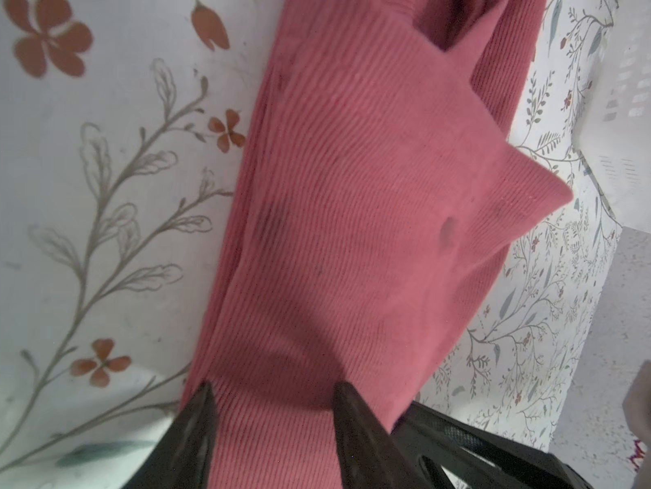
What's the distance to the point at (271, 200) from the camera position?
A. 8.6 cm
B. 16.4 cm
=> A
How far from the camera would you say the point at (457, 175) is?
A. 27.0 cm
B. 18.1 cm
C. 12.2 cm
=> C
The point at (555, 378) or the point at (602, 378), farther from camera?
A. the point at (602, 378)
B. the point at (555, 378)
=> A
